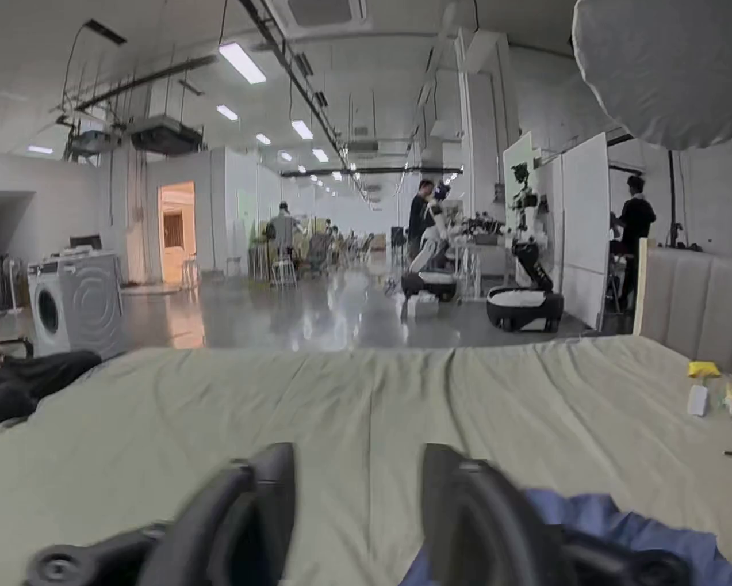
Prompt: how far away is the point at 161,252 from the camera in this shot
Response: 6420 mm

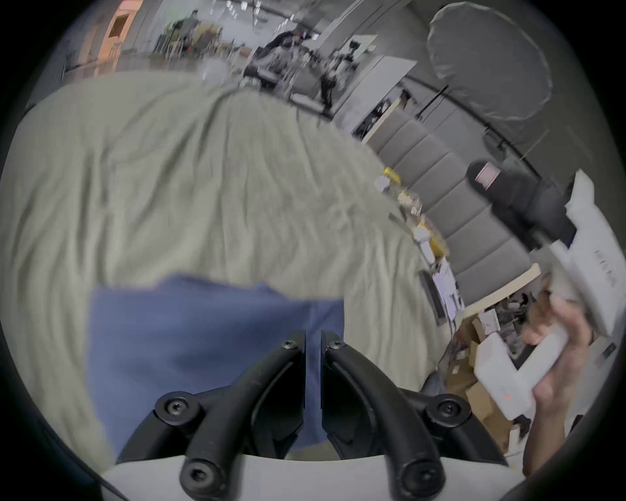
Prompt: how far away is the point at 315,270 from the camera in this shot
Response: 268 mm

